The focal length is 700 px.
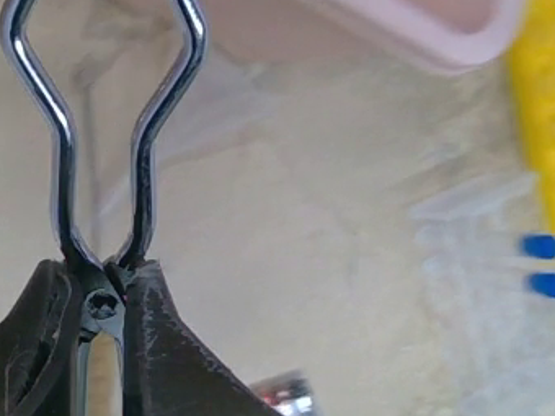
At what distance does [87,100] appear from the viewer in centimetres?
32.7

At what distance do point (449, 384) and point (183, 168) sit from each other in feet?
0.732

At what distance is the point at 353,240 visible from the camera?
42.0 centimetres

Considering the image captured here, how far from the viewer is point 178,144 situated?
355mm

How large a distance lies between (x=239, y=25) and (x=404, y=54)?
79mm

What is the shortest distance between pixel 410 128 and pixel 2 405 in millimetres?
393

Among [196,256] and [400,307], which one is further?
[400,307]

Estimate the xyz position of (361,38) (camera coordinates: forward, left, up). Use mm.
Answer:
(264, -30, 63)

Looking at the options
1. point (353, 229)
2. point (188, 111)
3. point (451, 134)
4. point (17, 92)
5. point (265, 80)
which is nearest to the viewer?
point (17, 92)

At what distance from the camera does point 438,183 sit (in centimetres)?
45.7

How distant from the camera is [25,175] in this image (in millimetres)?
311

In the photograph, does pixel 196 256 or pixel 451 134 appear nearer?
pixel 196 256

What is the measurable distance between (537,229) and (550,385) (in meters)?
0.105

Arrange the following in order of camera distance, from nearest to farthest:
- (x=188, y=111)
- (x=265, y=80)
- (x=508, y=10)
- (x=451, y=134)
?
(x=508, y=10), (x=188, y=111), (x=265, y=80), (x=451, y=134)

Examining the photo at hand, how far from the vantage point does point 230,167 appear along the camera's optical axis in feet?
1.226

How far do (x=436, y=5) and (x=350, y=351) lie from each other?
20.8 cm

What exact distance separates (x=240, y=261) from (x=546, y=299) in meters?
0.238

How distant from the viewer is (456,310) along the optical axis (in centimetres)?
46.5

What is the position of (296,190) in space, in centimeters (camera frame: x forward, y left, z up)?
(39.7, -0.9, 1.0)

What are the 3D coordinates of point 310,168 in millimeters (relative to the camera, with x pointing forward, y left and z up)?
(402, -17, 22)

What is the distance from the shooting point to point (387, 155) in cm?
43.4

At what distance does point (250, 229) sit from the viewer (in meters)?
0.381

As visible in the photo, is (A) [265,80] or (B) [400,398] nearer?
(A) [265,80]
